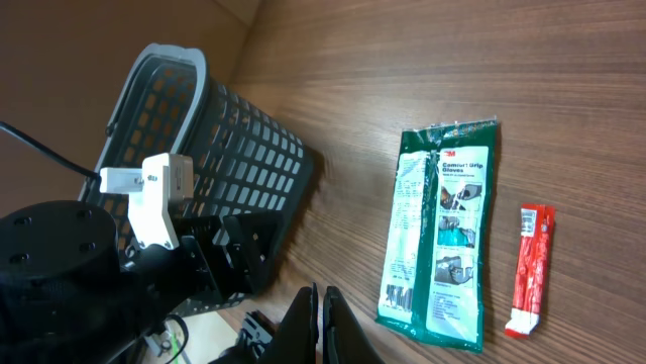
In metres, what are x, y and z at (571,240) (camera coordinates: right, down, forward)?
(0.277, 0.065, 0.356)

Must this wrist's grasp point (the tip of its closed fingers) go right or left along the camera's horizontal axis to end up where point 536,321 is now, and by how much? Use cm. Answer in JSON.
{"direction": "right", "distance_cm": 23.2}

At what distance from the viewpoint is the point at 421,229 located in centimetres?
44.4

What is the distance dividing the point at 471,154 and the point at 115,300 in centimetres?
41.2

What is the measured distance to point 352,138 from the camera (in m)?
0.58

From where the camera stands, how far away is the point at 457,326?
388 mm

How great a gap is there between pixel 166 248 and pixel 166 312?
0.162 ft

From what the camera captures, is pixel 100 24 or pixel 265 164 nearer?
pixel 265 164

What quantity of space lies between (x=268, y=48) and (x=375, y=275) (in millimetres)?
620

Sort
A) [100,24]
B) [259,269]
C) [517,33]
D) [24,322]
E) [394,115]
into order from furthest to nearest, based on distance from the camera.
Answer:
1. [100,24]
2. [394,115]
3. [517,33]
4. [259,269]
5. [24,322]

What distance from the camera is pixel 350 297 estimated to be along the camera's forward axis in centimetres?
50.8

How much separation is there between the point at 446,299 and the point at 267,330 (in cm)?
32.5

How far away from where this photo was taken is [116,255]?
7.47 inches

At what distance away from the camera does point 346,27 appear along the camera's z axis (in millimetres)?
668

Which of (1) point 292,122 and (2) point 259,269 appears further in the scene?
(1) point 292,122

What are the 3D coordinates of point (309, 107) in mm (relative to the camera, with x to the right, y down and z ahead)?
(-22, -151, 677)

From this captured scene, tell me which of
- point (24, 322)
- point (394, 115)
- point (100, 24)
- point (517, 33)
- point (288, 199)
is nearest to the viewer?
point (24, 322)

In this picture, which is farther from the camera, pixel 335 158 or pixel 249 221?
pixel 335 158

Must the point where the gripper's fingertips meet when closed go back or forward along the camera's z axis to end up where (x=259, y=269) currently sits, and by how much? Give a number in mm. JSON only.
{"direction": "forward", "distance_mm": 179}

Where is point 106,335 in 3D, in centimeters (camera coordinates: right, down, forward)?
(-13.3, 9.6, 20.1)

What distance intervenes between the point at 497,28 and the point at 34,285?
57.0cm

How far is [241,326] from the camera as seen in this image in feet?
2.09

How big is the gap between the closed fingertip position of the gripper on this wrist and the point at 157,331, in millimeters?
208

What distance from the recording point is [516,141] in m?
0.42

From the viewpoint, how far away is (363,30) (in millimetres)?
634

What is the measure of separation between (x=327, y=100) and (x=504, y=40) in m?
0.31

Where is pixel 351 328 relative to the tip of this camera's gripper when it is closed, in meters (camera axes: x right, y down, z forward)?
(0.007, -0.004, -0.027)
